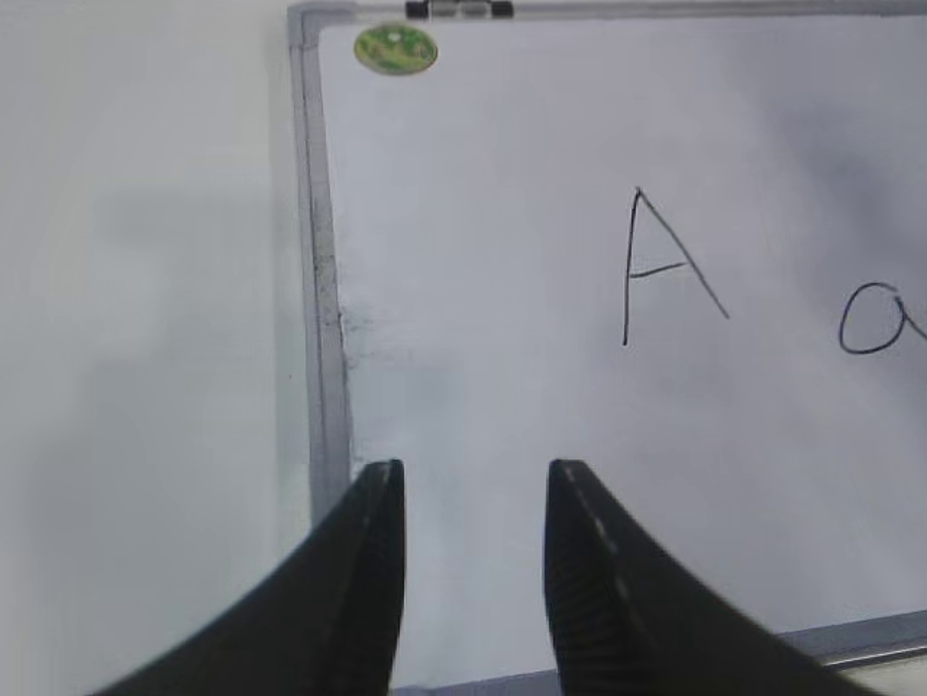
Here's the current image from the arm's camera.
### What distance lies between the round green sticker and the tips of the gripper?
41.5 centimeters.

